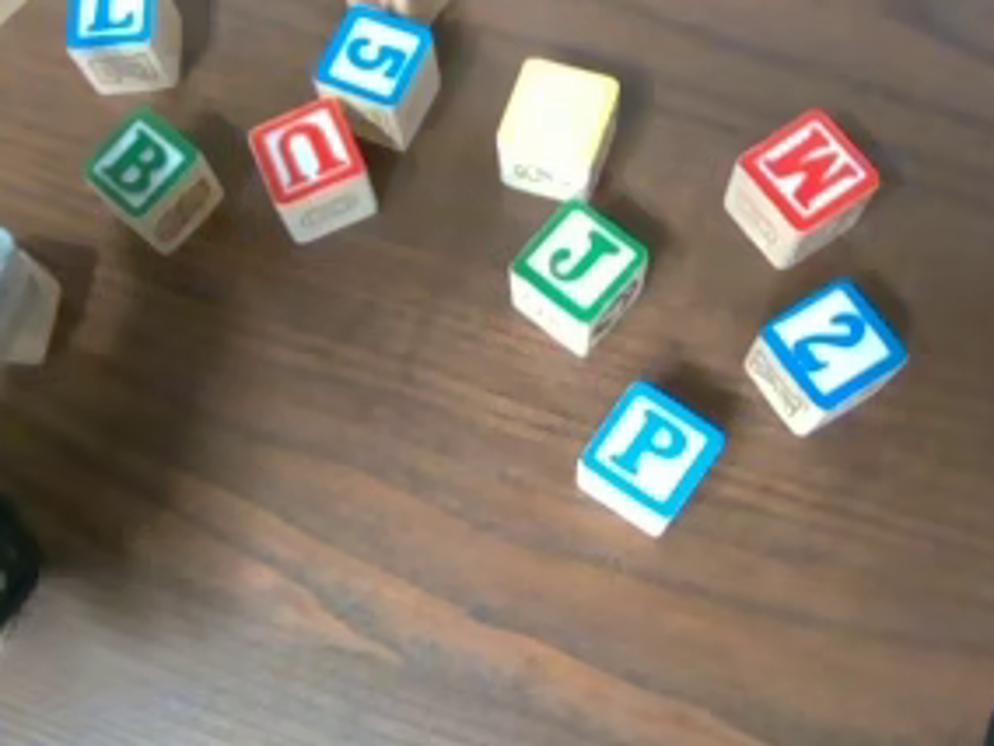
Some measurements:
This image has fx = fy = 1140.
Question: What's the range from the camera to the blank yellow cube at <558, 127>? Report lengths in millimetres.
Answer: about 345mm

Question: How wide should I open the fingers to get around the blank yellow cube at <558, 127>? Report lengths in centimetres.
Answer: about 3.3cm

